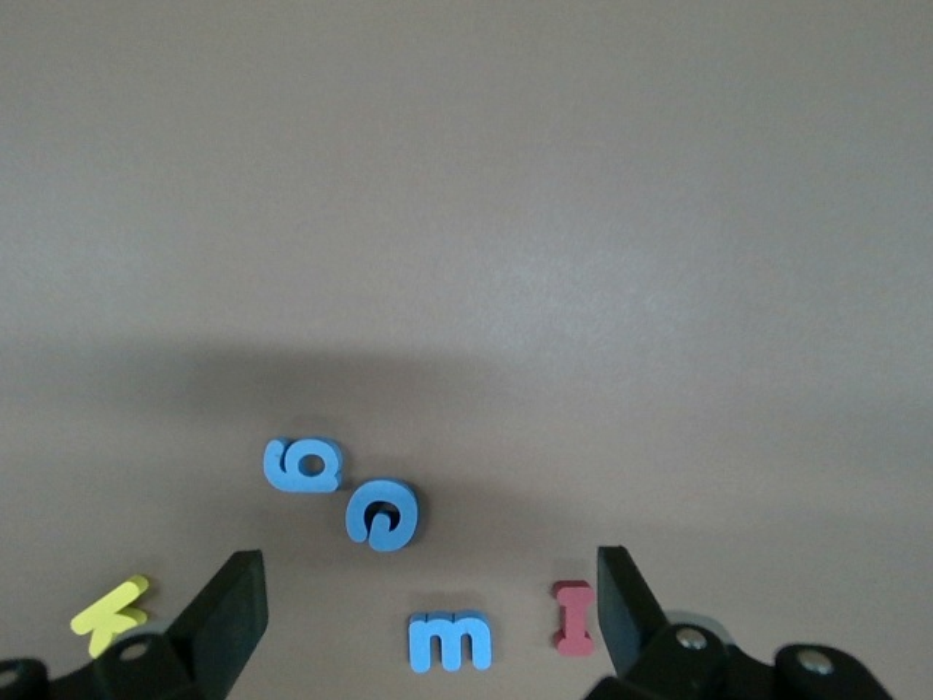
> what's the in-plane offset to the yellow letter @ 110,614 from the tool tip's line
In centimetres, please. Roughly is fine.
left: 15 cm / down: 6 cm
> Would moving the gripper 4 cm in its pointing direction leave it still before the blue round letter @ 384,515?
yes
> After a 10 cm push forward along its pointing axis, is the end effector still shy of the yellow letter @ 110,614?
no
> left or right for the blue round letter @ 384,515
left
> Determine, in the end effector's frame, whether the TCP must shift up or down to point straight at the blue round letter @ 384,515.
down
